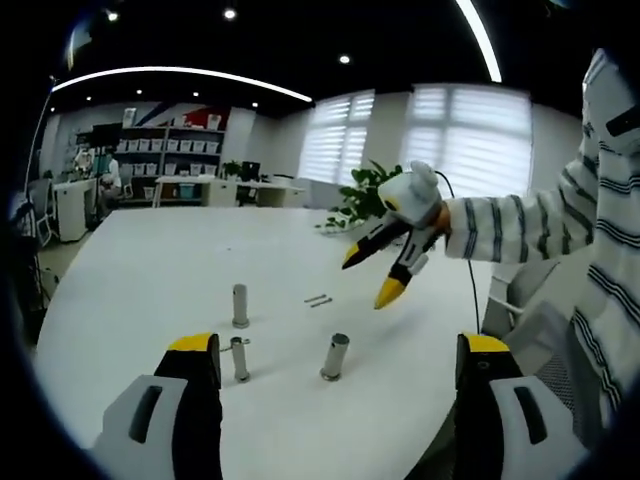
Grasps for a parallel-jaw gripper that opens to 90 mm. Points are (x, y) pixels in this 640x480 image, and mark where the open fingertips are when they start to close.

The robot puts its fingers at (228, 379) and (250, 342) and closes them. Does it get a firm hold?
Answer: Yes

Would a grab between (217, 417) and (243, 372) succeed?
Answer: No

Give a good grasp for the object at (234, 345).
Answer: [[222, 359], [254, 359]]

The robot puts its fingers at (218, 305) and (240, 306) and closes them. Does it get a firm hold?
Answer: No

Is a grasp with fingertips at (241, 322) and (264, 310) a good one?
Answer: No

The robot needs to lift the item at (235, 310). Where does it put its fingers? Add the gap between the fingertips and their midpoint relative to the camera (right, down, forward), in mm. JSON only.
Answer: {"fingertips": [[228, 310], [251, 301]], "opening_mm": 43, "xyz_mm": [-134, 86, 272]}

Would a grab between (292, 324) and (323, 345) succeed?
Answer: No

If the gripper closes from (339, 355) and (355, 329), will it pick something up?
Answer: No

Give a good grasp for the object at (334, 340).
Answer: [[308, 347], [361, 364]]

